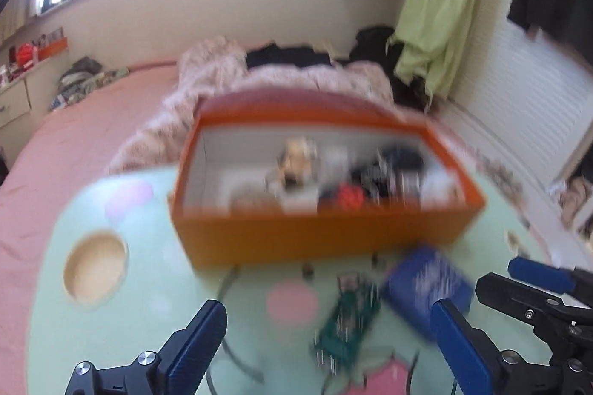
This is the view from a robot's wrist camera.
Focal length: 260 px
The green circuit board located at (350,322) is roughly 1.1 in across.
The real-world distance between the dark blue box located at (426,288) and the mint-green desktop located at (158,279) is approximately 8.0 in.
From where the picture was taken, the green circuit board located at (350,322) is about 6.3 in away.
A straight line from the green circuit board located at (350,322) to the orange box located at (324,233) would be 2.3 in long.
